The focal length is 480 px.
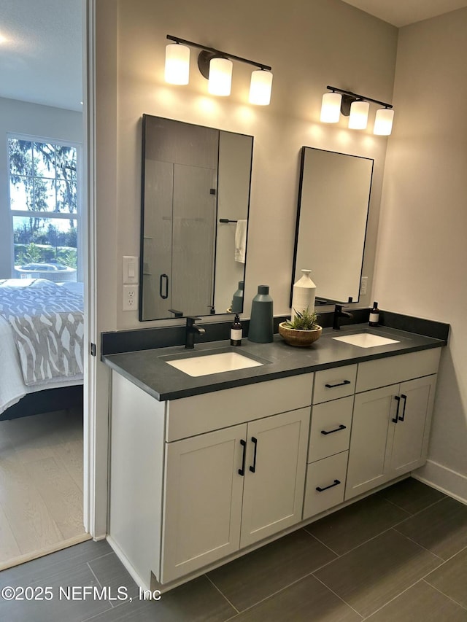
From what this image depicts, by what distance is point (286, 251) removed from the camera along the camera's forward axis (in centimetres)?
259

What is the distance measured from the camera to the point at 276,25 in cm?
230

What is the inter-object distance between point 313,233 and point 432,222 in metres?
0.69

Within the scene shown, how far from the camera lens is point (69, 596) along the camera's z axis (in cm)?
183

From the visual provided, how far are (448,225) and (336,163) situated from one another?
71cm

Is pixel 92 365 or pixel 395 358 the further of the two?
pixel 395 358

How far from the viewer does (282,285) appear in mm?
2605

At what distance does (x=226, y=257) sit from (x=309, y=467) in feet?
3.48

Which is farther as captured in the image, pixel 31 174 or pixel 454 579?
pixel 31 174

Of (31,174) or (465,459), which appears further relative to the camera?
(31,174)

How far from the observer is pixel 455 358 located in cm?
265

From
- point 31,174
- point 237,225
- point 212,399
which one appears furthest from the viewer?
point 31,174

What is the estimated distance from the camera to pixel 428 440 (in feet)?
9.12

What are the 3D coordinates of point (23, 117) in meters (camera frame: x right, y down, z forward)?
(-2.37, -2.18, 5.39)

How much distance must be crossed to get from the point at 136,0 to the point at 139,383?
150cm

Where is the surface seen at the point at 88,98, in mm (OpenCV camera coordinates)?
(-567, -834, 1869)

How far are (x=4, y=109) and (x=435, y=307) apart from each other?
4.99 meters

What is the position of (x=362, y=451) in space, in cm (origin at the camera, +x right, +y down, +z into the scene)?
(65, 71, 240)

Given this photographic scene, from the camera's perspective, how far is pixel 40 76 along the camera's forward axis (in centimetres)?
430

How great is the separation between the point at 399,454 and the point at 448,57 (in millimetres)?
2167

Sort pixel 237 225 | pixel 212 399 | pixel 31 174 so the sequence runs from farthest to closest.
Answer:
pixel 31 174 > pixel 237 225 > pixel 212 399

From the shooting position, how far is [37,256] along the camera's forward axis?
577 cm

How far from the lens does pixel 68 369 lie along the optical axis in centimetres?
313
